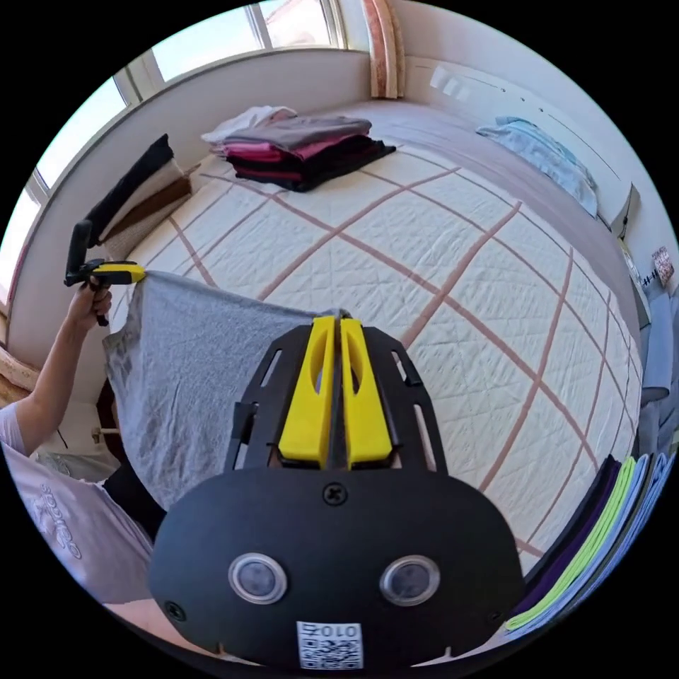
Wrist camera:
Q1. Estimate how far from the lens pixel column 442, row 205 is. Use cm.
A1. 28.1 cm

Q2. Please tell me the depth of pixel column 483, row 207 as seen from the camera. Use cm.
A2. 27.9 cm

Q3. What's the depth of pixel column 294, row 496 in this frame in cm?
A3. 4.4 cm

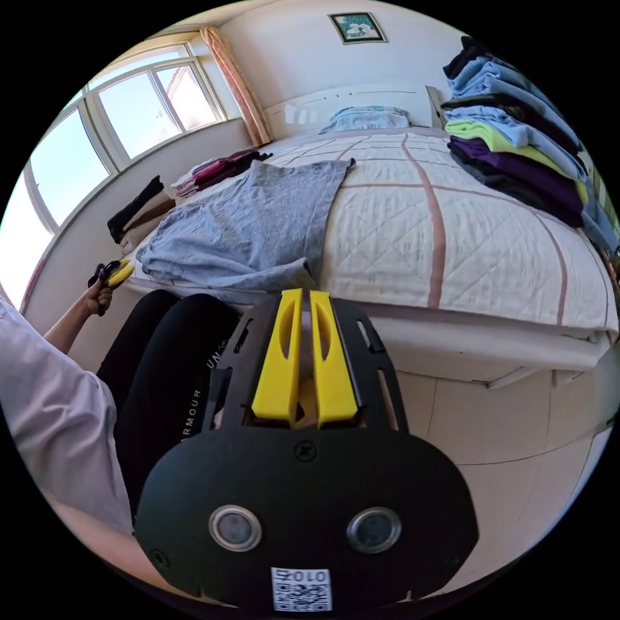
Q4. Estimate how far from the lens pixel column 369, row 214 is. Use cm.
A4. 18.0 cm

Q5. Please tell me the depth of pixel column 385, row 229 as seen from the camera. Use cm.
A5. 16.8 cm

Q6. What's the depth of pixel column 377, row 285 in this frame in cm?
A6. 18.4 cm

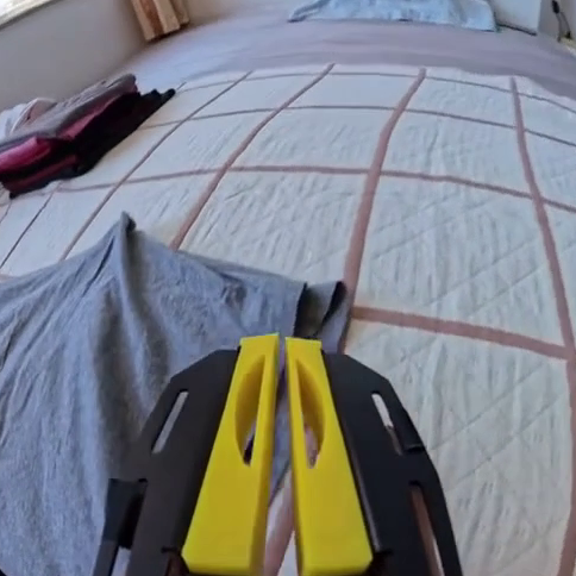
Q7. Estimate how far from the lens pixel column 481, row 508 is. Use cm.
A7. 14.2 cm

Q8. Please tell me the depth of pixel column 331, row 108 as seen from the camera. Use cm.
A8. 49.3 cm

Q9. What's the depth of pixel column 18, row 473 in this frame in cm?
A9. 19.2 cm

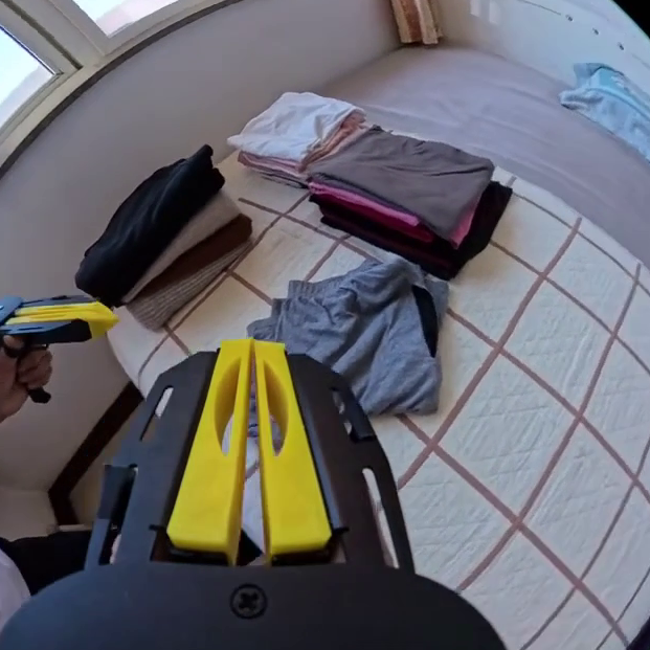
Q10. Estimate how far from the lens pixel column 438, row 363 is. Use cm.
A10. 35.7 cm

Q11. Please tell me the depth of pixel column 272, row 205 as seen from the camera. Use cm.
A11. 61.6 cm

Q12. What's the depth of pixel column 66, row 495 in this frame in cm?
A12. 79.9 cm

